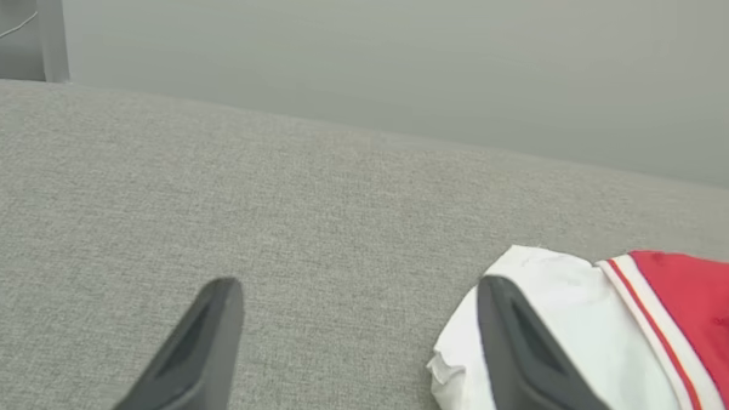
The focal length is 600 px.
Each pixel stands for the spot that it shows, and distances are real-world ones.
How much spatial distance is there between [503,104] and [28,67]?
1.139 m

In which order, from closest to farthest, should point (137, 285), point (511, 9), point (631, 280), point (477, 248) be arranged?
1. point (137, 285)
2. point (631, 280)
3. point (477, 248)
4. point (511, 9)

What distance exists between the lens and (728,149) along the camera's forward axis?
2.399 feet

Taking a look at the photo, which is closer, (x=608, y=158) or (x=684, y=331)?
(x=684, y=331)

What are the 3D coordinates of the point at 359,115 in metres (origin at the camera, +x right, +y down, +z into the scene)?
(-0.007, -0.105, 0.718)

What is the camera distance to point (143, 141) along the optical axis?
1.215ft

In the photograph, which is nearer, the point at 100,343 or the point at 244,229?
the point at 100,343

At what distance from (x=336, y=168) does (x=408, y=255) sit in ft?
0.319

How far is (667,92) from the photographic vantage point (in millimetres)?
696

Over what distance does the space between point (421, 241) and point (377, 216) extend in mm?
31

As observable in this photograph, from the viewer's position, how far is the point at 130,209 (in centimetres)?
30.3

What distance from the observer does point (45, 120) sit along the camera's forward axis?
38.1 centimetres

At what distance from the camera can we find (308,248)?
0.986 ft

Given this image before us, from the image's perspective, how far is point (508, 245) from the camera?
0.336 metres

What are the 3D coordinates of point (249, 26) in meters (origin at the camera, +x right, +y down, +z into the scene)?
(-0.127, -0.197, 0.665)

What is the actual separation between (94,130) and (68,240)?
0.125 meters

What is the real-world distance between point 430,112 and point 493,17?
0.402ft

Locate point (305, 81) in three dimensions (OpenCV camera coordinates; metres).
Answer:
(-0.069, -0.142, 0.697)

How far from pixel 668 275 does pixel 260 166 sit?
0.765 feet

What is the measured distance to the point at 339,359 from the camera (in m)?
0.242

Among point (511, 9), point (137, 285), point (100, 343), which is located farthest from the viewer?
point (511, 9)

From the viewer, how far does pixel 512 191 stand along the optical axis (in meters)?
0.403

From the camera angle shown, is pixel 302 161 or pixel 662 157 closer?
pixel 302 161
